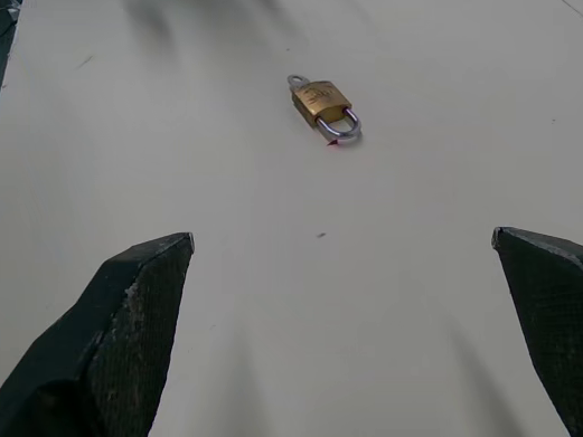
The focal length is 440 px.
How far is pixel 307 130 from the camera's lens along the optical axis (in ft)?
0.746

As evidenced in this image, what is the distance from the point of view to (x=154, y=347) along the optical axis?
7.9 centimetres

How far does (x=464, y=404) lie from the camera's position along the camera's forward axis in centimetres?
14.8

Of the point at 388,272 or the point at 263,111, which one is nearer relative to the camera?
the point at 388,272

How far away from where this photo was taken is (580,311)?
71 millimetres

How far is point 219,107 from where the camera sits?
0.235m

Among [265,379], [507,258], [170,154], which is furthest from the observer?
[170,154]

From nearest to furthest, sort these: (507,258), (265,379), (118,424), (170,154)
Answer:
(118,424) → (507,258) → (265,379) → (170,154)

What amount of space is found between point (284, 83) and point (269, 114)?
0.092ft

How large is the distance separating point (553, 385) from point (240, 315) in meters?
0.110

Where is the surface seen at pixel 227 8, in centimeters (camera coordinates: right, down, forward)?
(-4.3, -14.1, 29.2)

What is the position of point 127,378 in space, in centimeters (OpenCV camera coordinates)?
(-2.5, 2.4, 6.8)

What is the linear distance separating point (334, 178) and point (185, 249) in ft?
0.397

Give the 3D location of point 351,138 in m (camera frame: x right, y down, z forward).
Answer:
(0.031, -0.041, 0.223)

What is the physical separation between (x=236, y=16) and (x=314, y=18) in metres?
0.052

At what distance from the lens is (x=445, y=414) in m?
0.147

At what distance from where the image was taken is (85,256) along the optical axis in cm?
18.1

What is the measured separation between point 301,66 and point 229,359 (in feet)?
0.573

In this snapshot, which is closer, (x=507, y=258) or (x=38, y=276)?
(x=507, y=258)

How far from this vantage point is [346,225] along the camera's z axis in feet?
0.632

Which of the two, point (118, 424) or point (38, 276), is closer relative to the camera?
point (118, 424)

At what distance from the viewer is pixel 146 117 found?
0.228 meters

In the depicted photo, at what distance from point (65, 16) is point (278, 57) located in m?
0.141
